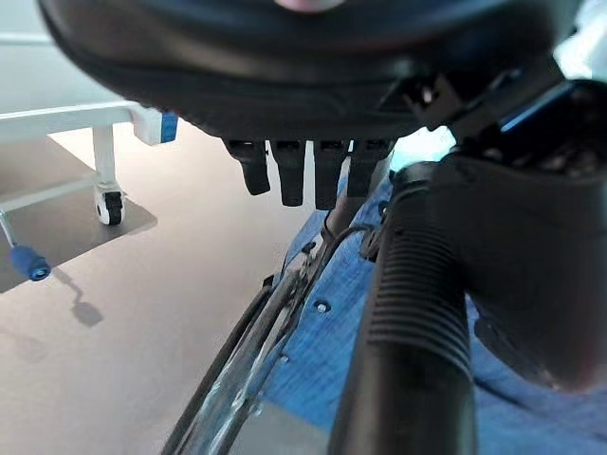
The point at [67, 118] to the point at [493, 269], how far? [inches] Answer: 21.2
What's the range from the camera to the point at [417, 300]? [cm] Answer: 6.6
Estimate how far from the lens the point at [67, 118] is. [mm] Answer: 398
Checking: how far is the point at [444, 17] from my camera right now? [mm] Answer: 45
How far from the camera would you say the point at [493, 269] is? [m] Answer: 0.064
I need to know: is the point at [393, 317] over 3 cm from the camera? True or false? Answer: true
